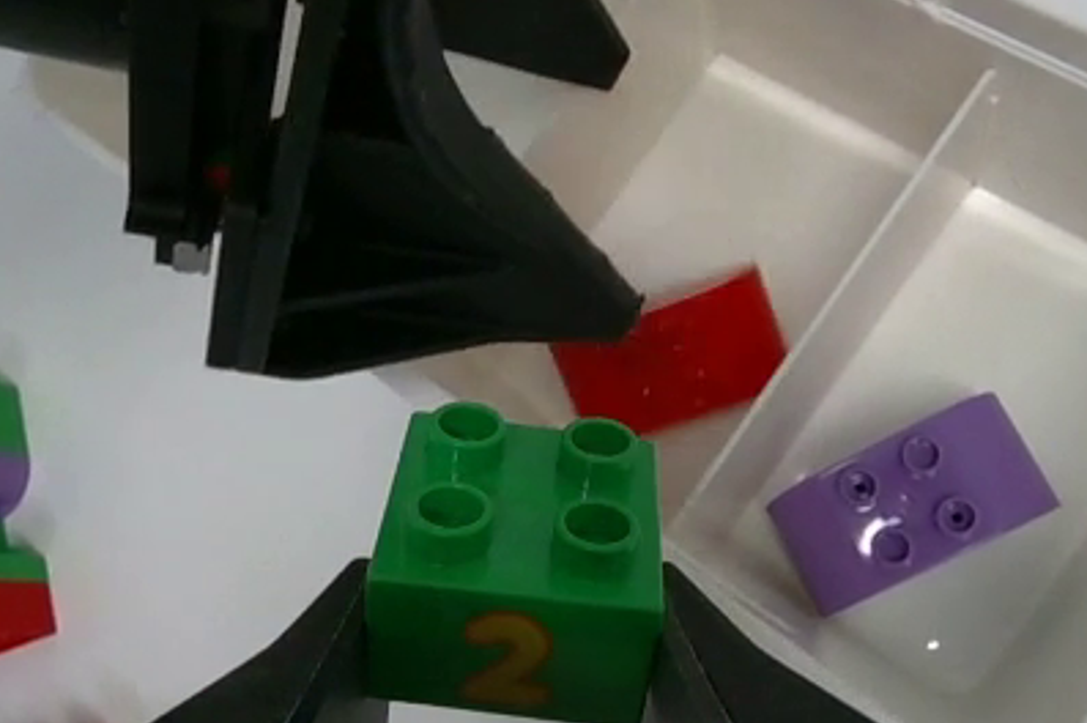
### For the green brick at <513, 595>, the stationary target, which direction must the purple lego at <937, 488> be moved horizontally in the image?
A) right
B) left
B)

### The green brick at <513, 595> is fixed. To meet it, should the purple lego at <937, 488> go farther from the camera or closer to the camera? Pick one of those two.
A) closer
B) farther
A)

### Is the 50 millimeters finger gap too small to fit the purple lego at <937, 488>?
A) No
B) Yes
A)

